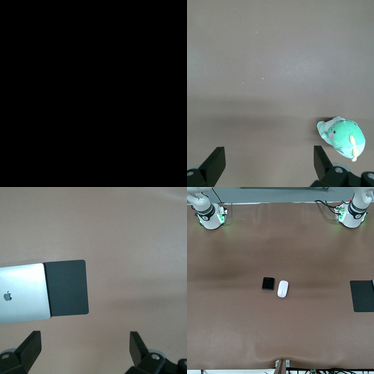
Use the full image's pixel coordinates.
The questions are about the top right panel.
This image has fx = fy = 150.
How much distance separates the camera from the point at (233, 141) in centimeters? Digits only. 62
Report the depth value at the point at (221, 78). Report lengths in centimeters. Digits only. 60
Find the distance between the point at (340, 111) and the camera. Report lengths in centimeters. Digits only. 60
Please report the distance between the lens and the point at (303, 40). Report lengths in centimeters. Digits only. 58
Does the point at (326, 101) lie beyond 130 cm of the camera? No.
I'm wondering how far the point at (233, 141) is from the point at (252, 159). Report lengths in centimeters. Digits only. 11
How much distance separates the camera from the point at (274, 178) in centimeters? Digits only. 63
